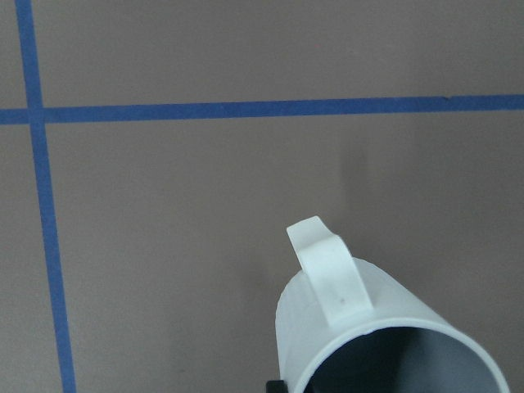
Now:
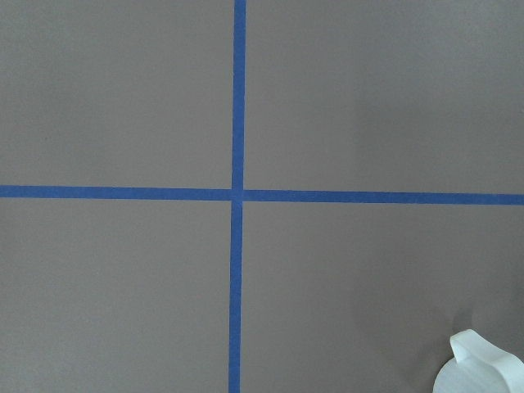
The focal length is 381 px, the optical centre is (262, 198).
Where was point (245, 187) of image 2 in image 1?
[44, 104]
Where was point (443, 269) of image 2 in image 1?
[324, 205]
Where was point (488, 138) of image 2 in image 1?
[385, 16]
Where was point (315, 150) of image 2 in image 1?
[135, 47]
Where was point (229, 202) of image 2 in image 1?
[28, 125]
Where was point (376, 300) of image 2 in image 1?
[234, 248]
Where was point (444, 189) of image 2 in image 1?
[321, 94]
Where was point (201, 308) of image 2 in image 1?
[10, 262]
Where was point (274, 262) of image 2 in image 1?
[96, 202]
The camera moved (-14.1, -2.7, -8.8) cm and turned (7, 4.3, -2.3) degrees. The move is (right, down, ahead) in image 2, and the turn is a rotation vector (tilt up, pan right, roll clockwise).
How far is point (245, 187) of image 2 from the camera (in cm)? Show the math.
Match in image 1: (44, 104)
Lens distortion: small
Without the rotation = (44, 104) rotated by (-7, -4.3, 2.3) degrees = (13, 140)
Shift in x = 13 - 245 = -232 px
Pixels from centre = 13 - 262 = -249 px
Depth = (focal length · move right - pixels from centre · move ahead) / shift = (381 · (-14.1) - (-249) · (-8.8)) / (-232) = (-5372.1 - 2191.2) / (-232) = -7563.3 / (-232) = 32.6 cm
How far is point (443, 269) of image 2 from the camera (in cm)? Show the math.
Match in image 1: (324, 205)
Lens distortion: small
Without the rotation = (324, 205) rotated by (-7, -4.3, 2.3) degrees = (294, 254)
Shift in x = 294 - 443 = -149 px
Pixels from centre = 294 - 262 = 32 px
Depth = (focal length · move right - pixels from centre · move ahead) / shift = (381 · (-14.1) - 32 · (-8.8)) / (-149) = (-5372.1 - (-281.6)) / (-149) = -5090.5 / (-149) = 34.2 cm
